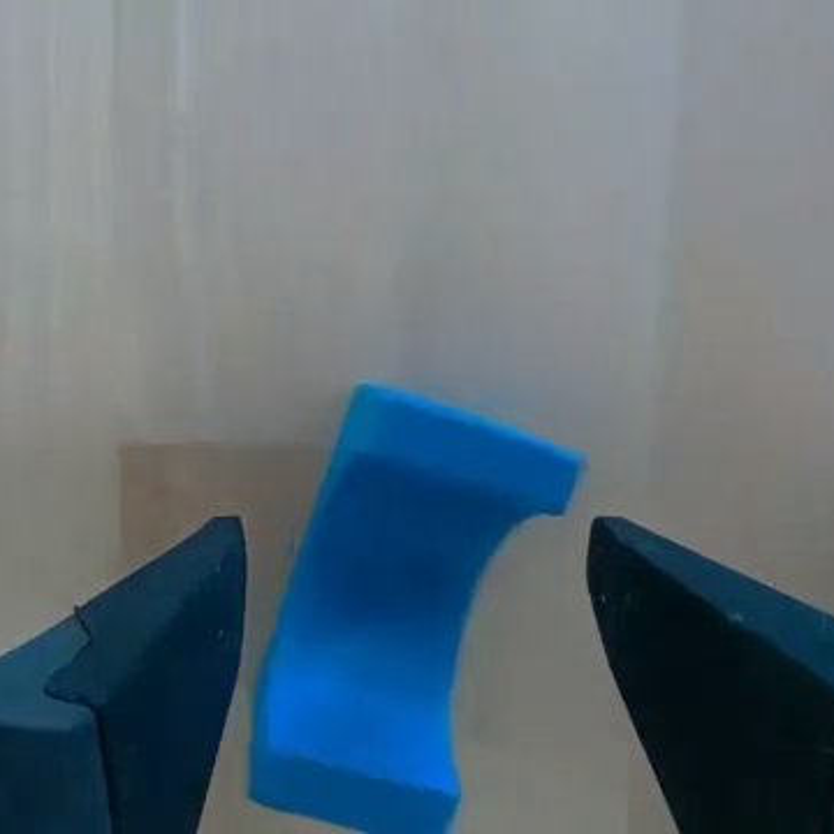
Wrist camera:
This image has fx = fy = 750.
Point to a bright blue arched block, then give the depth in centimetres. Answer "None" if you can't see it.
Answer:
(388,578), 12 centimetres
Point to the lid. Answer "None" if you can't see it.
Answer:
None
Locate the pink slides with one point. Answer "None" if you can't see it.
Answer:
None
